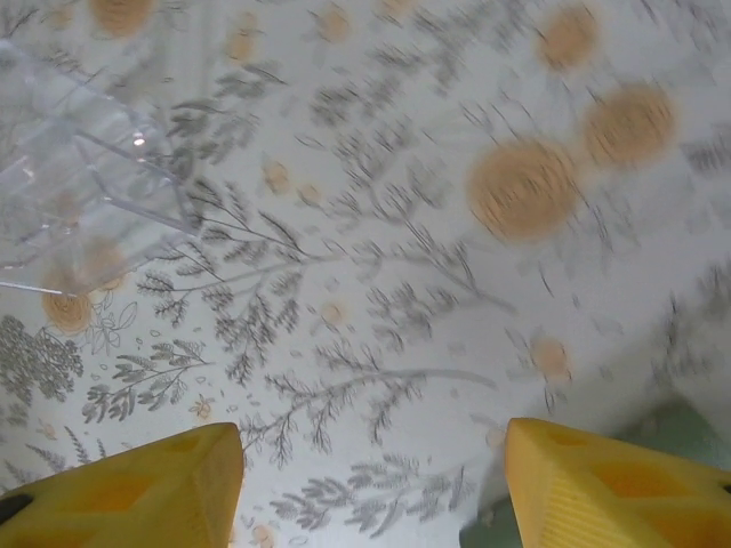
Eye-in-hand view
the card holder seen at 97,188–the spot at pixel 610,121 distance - 250 mm.
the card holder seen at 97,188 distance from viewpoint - 242 mm.
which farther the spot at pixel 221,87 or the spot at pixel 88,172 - The spot at pixel 88,172.
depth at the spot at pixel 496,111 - 170 mm.
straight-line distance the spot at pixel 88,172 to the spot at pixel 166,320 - 93 mm.
